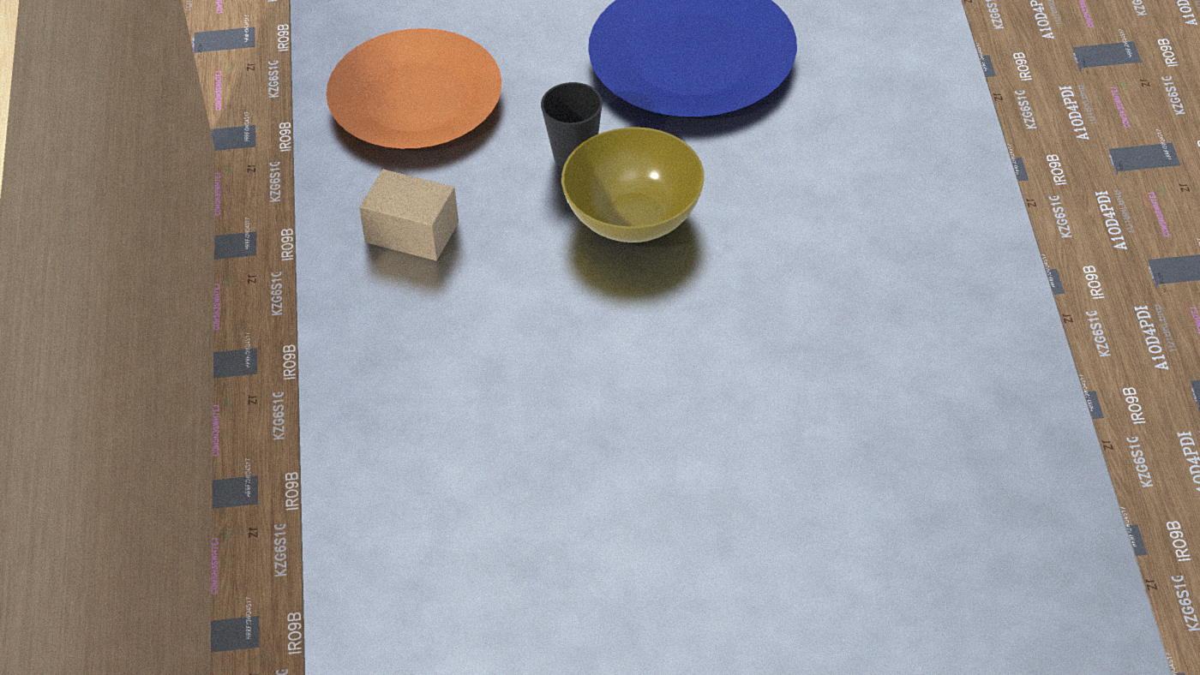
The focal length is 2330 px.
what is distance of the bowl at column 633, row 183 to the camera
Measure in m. 2.75
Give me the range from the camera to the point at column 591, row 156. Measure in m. 2.73
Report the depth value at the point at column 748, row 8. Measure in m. 2.94
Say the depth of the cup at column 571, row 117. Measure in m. 2.78
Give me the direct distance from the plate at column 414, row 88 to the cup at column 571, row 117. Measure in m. 0.22
